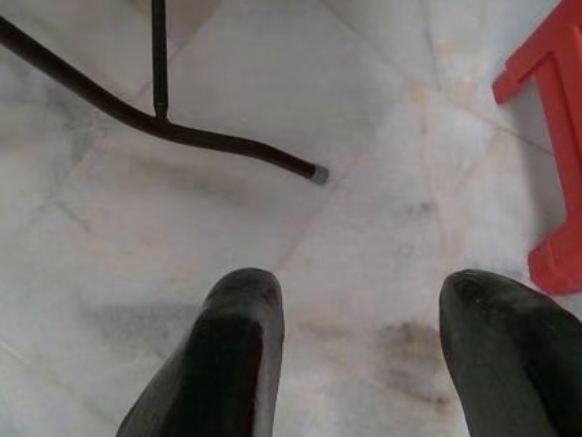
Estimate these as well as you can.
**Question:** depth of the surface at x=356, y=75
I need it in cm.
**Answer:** around 87.2 cm

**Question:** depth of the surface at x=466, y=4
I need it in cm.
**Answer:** around 92.3 cm

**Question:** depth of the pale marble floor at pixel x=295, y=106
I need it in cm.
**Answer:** around 84.9 cm

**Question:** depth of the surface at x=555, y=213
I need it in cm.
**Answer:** around 78.8 cm

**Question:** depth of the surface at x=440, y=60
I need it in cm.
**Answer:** around 88.4 cm

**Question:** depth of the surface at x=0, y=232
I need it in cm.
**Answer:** around 76.0 cm

